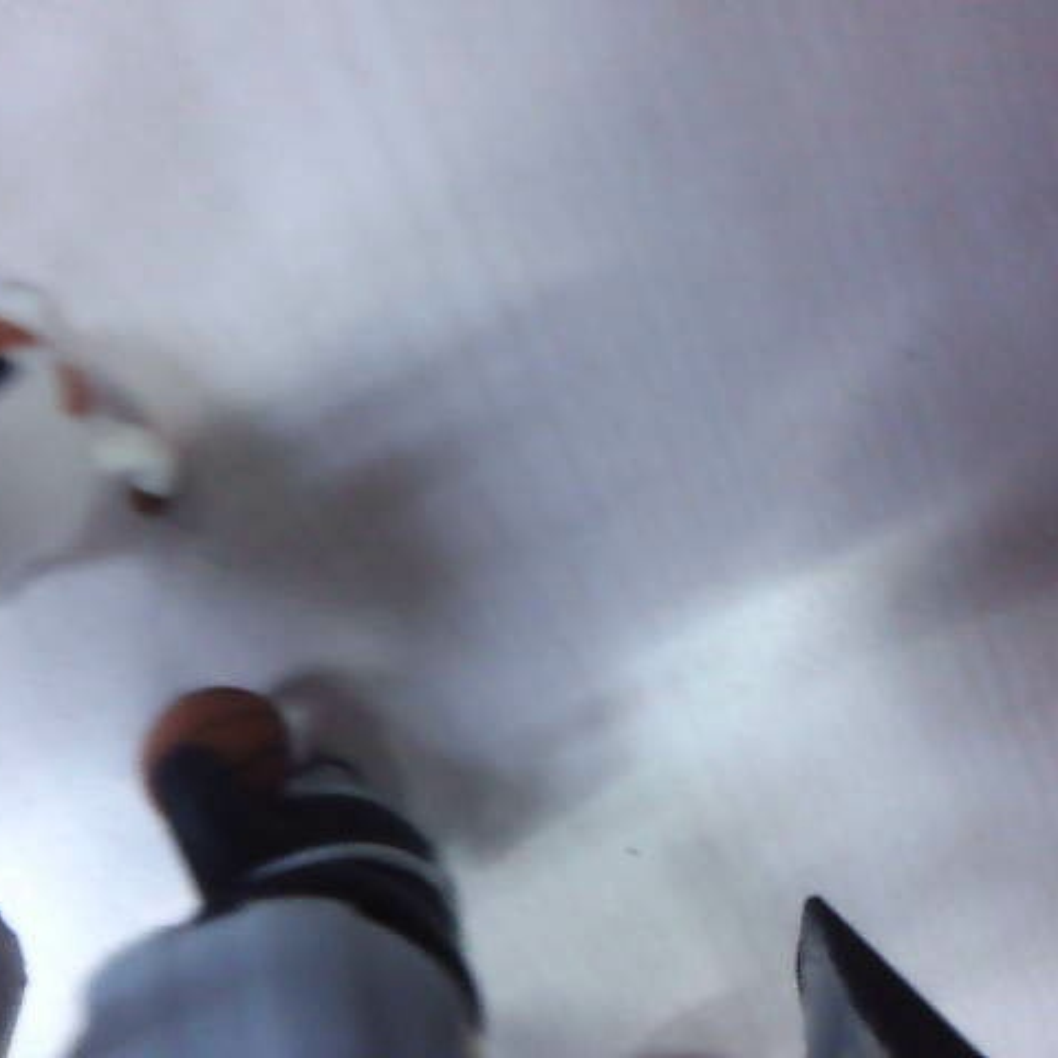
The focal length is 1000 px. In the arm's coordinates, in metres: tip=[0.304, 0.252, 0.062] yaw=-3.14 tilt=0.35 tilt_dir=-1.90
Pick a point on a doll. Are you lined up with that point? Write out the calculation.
Doll: at (309, 929)
Spot straight below the gripper: (414, 915)
Error right in the image ≈ -0.008 m
Error up in the image ≈ 0.011 m
Image right, in the arm's axes = (cos(yaw), sin(yaw)) = (cos(-3.14), sin(-3.14)) = (-1.000, -0.002)
Image up, in the arm's axes = (-sin(yaw), cos(yaw)) = (0.002, -1.000)
Move = error right × image right + error up × image up = -0.008 × (-1.000, -0.002) + 0.011 × (0.002, -1.000) = (0.008, -0.011) m
Goal = tip + move = (0.304, 0.252) + (0.008, -0.011) = (0.312, 0.241) m
Length of the move = √(0.008² + (-0.011)²) = 0.014 m
Lined up (within 0.02 m)? 0.014 < 0.02, so yes
